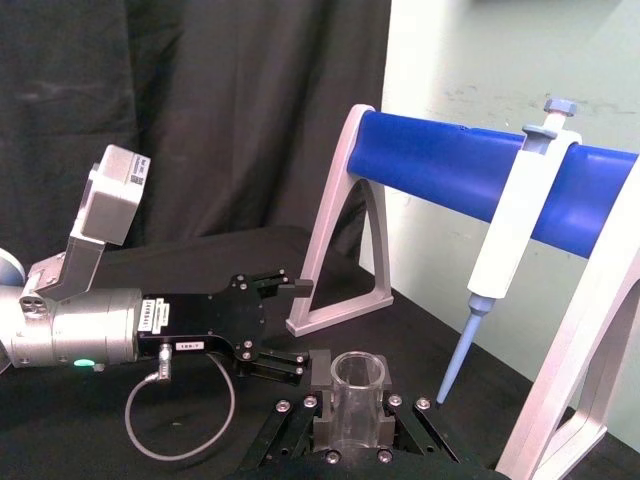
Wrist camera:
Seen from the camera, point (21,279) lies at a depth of 30.9 centimeters.
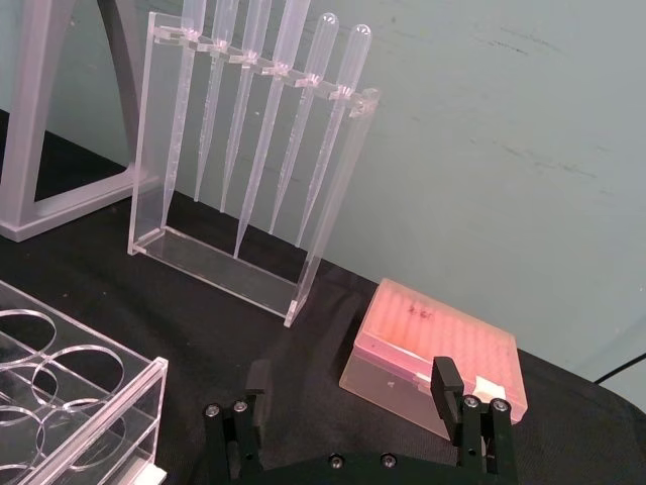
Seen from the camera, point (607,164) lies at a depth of 56.6 centimeters.
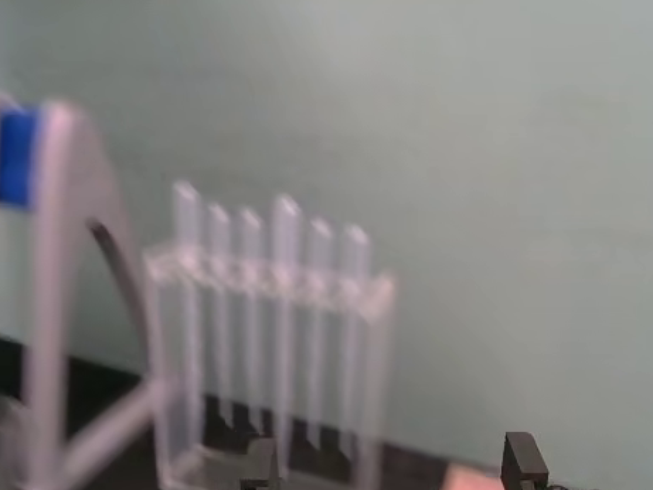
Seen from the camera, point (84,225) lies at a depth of 40.1 centimeters.
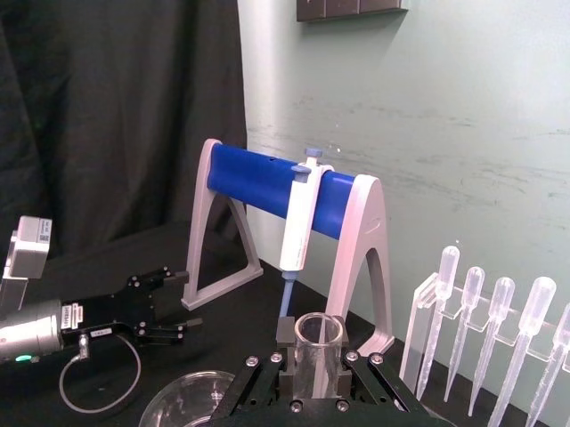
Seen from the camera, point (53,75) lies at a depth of 68.8 centimeters.
